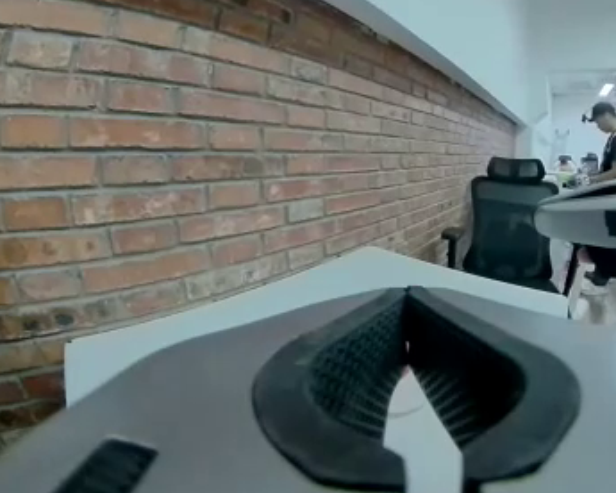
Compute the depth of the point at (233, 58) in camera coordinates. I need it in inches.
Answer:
18.1
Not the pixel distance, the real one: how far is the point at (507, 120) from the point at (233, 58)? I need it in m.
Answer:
2.453
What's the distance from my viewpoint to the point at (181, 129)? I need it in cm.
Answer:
46.4
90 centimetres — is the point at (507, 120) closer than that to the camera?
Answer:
Nope.
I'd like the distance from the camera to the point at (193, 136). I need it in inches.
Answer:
19.0
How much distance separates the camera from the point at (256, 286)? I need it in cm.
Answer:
66.2
